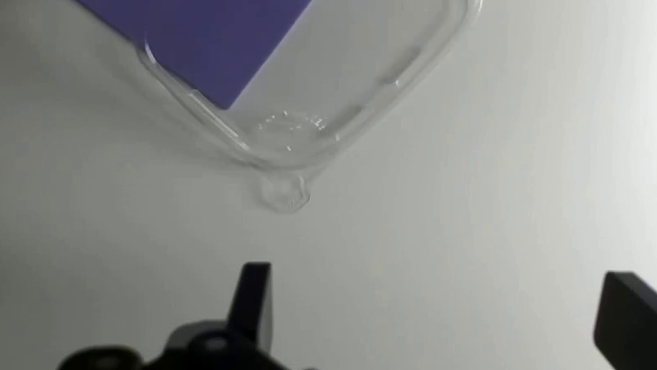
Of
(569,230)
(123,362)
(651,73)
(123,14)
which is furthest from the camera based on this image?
(569,230)

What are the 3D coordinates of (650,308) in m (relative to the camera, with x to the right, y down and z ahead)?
(0.072, 0.028, 0.135)

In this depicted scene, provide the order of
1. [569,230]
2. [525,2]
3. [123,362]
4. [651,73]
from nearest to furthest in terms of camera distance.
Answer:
1. [123,362]
2. [525,2]
3. [651,73]
4. [569,230]

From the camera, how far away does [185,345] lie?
113mm

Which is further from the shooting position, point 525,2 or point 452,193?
point 452,193

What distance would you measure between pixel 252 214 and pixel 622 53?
0.837 ft

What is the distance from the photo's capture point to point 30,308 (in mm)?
391

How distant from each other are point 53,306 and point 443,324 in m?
0.268

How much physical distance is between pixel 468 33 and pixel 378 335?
0.699 feet

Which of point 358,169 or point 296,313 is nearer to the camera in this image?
point 358,169

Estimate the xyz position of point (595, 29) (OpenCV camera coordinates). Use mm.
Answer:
(165, -95, 383)

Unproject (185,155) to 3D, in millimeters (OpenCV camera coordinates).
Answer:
(-88, -18, 374)

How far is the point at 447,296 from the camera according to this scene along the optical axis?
43.0 cm

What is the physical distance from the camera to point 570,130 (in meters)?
0.403

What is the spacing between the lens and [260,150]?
0.379 metres

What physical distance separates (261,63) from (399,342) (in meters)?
0.220

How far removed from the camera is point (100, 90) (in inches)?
14.00

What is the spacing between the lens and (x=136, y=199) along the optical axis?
37.8cm

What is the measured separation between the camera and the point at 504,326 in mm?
444

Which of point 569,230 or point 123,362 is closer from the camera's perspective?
point 123,362

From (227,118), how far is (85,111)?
82mm

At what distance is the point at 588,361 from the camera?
464mm

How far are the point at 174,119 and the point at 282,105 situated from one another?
2.56 inches
